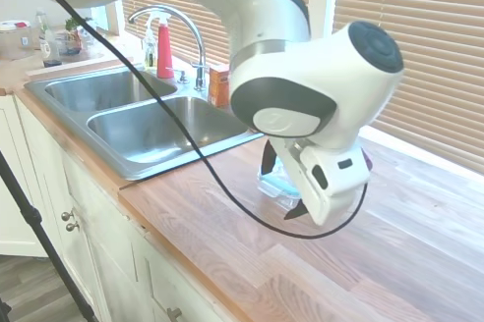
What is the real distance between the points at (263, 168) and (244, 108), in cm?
28.1
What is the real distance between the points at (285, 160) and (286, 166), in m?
0.009
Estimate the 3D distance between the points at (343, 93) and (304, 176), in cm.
17.3
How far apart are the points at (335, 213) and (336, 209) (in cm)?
1.0
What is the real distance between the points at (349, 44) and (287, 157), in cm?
22.7
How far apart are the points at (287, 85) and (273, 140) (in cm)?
22.0
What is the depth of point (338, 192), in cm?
47.5
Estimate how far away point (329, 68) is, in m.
0.377
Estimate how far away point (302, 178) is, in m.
0.546
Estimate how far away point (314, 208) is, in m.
0.537
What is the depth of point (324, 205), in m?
0.501
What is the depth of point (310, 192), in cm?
53.7
